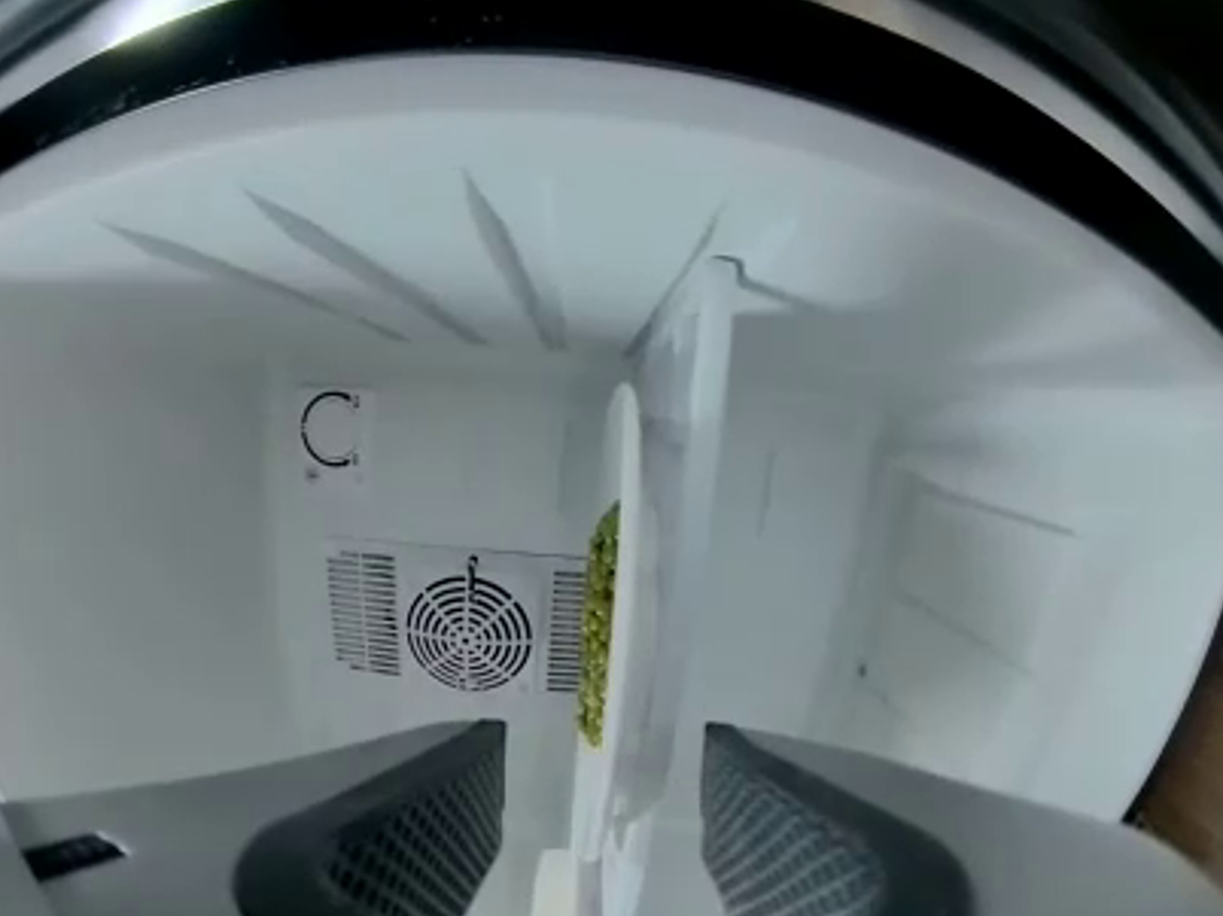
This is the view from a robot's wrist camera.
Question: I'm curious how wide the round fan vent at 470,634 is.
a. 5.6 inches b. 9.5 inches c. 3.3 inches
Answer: c

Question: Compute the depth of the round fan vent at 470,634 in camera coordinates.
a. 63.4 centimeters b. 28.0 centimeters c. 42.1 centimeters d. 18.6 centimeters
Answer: b

